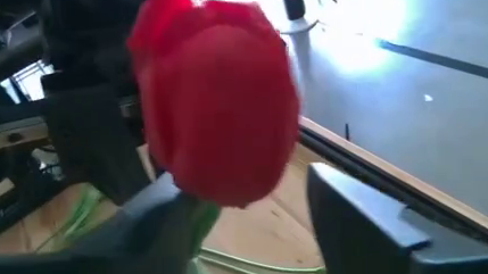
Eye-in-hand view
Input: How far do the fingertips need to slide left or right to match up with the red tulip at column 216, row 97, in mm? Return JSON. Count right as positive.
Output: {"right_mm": -12}
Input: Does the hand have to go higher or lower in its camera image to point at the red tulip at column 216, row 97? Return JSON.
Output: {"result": "up"}
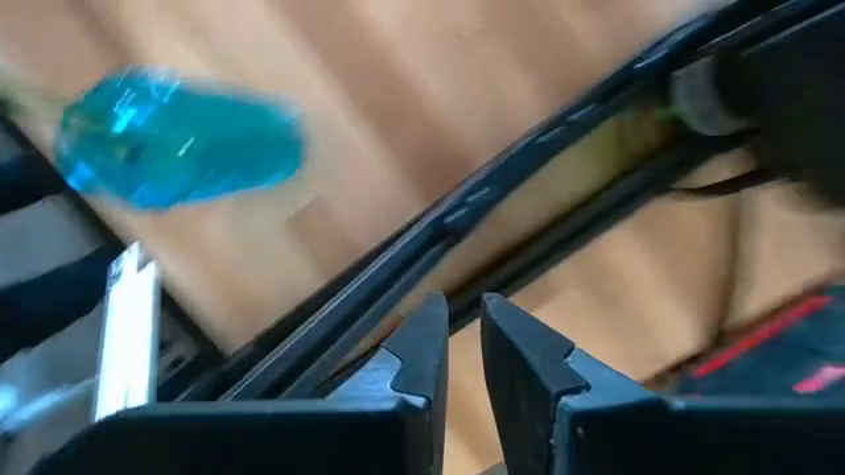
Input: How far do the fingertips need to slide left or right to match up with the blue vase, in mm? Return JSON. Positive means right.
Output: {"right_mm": -109}
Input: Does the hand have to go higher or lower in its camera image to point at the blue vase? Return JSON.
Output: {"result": "up"}
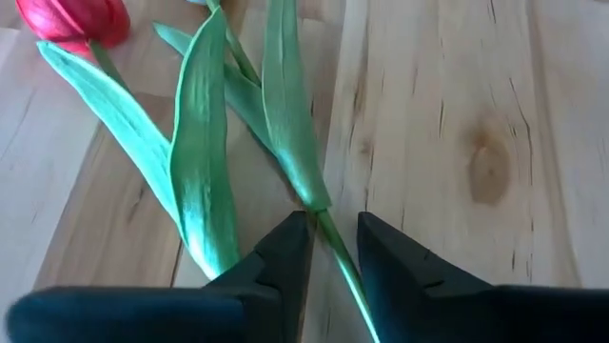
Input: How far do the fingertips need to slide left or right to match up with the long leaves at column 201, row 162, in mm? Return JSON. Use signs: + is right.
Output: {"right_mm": -40}
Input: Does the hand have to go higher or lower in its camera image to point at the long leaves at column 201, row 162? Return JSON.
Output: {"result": "up"}
